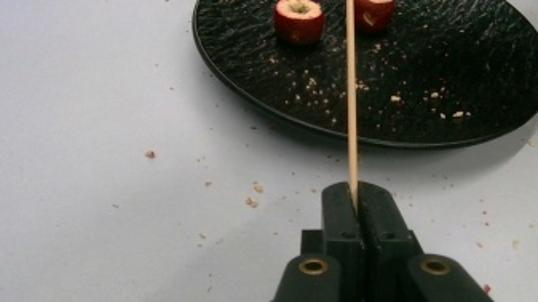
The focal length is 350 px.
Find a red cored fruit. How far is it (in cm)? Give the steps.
Location: (305, 27)
Opposite edges: (275, 22), (324, 22)
Size in pixels = 324 − 275 = 49 px
Actual size ≈ 2.8 cm
Distance = focal length × actual size ÷ size in pixels = 350 × 2.8 ÷ 49 = 20.0 cm
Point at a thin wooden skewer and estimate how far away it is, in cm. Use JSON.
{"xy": [355, 195], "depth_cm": 9.7}
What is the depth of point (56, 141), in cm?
16.1
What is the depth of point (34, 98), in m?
0.175
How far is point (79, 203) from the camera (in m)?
0.143
